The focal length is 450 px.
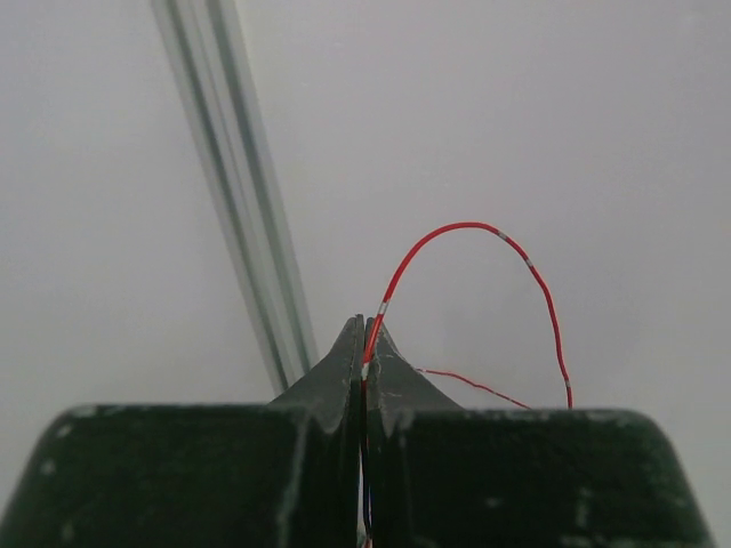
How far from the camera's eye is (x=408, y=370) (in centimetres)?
10.0

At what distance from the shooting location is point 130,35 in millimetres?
229

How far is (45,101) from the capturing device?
8.13 inches

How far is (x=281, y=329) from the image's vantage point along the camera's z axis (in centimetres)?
33.5

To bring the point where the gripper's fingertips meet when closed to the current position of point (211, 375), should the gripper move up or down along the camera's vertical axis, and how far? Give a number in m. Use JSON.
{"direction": "down", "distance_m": 0.051}

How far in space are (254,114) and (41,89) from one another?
10.3 centimetres

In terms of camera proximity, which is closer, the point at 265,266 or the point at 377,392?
the point at 377,392

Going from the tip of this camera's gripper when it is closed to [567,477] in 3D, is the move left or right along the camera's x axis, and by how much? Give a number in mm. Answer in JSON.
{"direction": "right", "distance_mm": 16}

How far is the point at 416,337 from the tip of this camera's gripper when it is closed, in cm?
15.3

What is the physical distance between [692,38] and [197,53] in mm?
241

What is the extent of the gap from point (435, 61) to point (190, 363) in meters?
0.237

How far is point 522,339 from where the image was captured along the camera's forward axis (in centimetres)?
28.0

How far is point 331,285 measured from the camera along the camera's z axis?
1.004 feet

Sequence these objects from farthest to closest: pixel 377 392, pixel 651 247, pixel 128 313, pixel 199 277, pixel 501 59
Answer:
pixel 199 277 > pixel 128 313 > pixel 651 247 > pixel 501 59 > pixel 377 392

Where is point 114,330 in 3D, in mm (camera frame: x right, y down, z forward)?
(-151, 31, 262)

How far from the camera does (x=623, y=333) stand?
265 mm

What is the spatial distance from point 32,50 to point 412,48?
6.84 inches

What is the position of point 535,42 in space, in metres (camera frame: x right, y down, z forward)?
(0.076, -0.108, 0.204)

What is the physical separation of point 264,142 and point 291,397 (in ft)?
0.719

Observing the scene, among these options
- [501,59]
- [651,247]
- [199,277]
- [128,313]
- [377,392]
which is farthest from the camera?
[199,277]

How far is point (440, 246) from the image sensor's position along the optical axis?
0.259 meters

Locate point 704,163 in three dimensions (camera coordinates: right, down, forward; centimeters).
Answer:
(16.1, -5.5, 21.3)

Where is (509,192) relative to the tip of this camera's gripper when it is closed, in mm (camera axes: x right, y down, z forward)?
(76, -63, 86)

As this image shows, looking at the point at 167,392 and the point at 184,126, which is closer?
the point at 184,126

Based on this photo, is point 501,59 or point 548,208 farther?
point 548,208

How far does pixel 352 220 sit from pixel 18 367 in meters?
0.205

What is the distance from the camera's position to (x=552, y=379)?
0.293 m
